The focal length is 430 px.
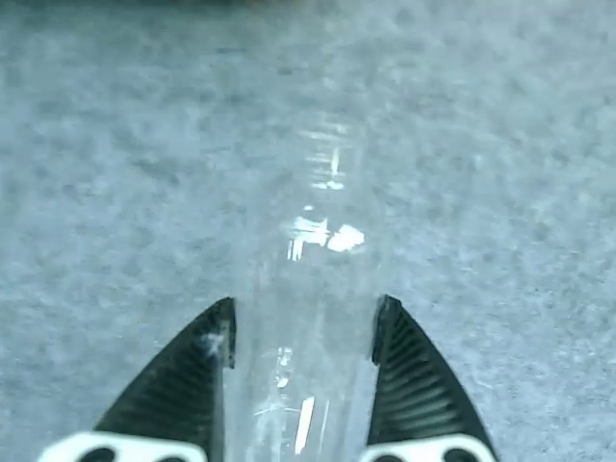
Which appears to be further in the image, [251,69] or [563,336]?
[563,336]

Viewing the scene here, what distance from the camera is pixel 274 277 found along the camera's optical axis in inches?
7.45

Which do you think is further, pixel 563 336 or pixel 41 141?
pixel 563 336

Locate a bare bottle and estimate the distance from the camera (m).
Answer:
(313, 221), 0.190 m

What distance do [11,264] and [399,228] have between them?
0.170 m

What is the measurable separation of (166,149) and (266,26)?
0.208 feet

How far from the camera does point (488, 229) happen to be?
19.5 centimetres

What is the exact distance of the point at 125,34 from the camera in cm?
16.8

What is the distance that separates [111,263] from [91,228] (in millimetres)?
17

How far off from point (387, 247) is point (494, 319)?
2.52 inches

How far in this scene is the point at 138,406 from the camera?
8.2 centimetres

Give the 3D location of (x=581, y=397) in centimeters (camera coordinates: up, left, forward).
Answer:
(-8.4, -13.4, 22.2)

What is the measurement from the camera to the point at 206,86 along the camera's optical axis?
0.571 feet

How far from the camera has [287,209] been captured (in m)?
0.188

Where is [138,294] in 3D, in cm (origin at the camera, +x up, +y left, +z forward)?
(-2.8, 8.1, 19.5)

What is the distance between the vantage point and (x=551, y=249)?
199 mm

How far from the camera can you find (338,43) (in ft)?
0.566
